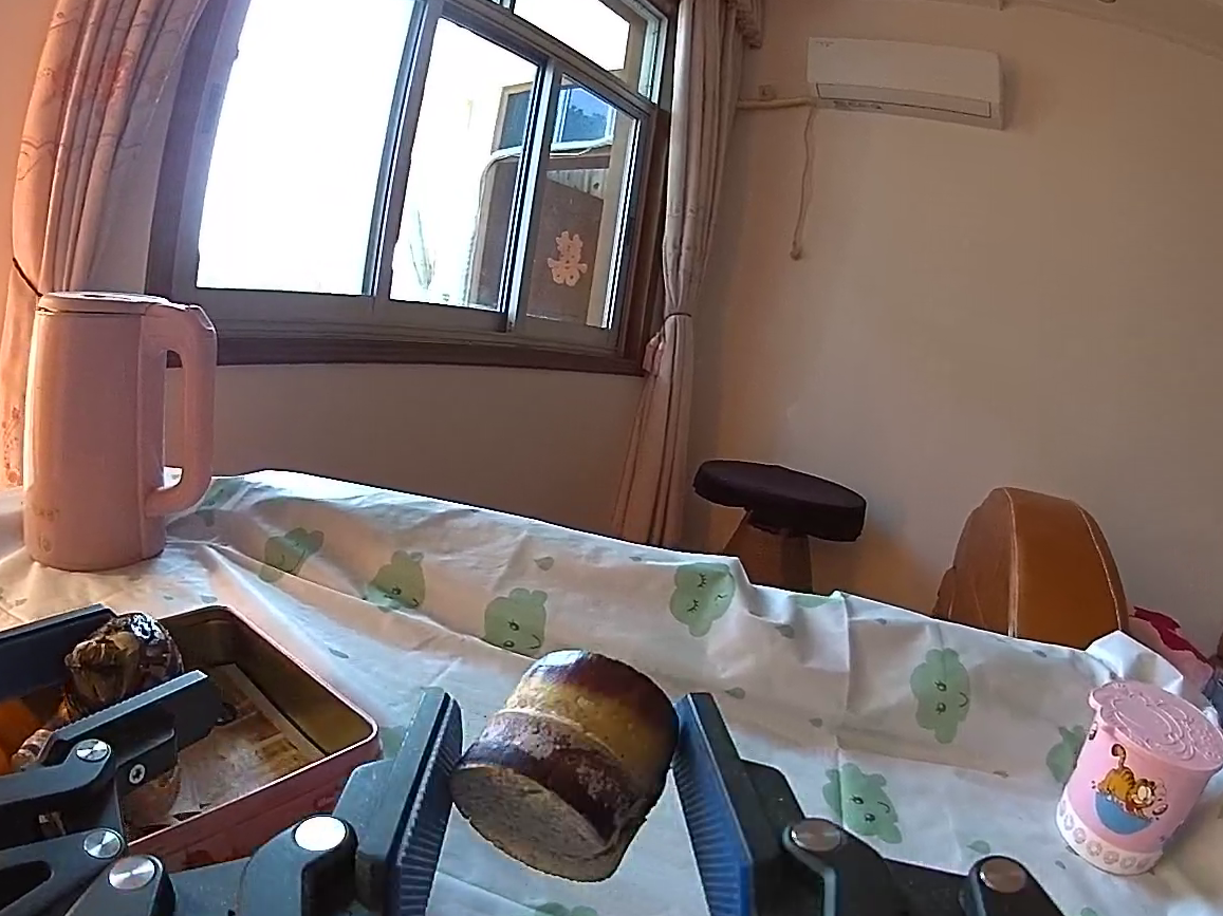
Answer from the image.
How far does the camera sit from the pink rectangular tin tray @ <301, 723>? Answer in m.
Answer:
0.299m
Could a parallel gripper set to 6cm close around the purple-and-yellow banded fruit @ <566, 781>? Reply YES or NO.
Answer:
YES
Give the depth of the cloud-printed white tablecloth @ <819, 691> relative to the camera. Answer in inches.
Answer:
14.5in
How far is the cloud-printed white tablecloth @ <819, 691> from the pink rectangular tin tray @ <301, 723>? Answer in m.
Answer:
0.298m
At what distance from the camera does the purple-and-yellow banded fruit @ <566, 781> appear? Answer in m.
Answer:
0.094m
